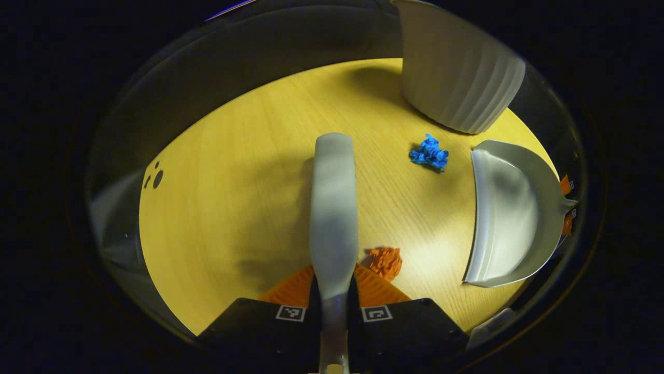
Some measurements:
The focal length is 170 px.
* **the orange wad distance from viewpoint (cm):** 13.0
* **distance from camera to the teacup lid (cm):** Teacup lid not visible
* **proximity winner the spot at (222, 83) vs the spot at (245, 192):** spot at (245, 192)
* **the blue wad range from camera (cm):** 15.8
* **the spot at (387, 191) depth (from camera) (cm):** 16.2
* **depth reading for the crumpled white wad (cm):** Can't see any crumpled white wad
